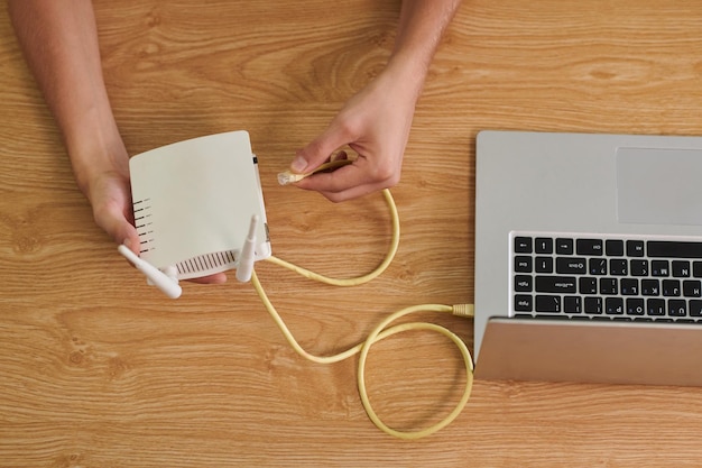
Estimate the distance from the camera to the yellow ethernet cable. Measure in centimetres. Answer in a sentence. The camera's distance to the yellow ethernet cable comes out to 101.2 cm.
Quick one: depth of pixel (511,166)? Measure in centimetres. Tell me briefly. The camera's distance to pixel (511,166) comes out to 103.9 cm.
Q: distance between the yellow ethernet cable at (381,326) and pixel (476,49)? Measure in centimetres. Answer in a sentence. The distance from the yellow ethernet cable at (381,326) to pixel (476,49) is 27.4 cm.
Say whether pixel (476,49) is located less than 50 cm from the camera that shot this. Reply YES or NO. NO
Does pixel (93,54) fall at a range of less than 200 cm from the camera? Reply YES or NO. YES
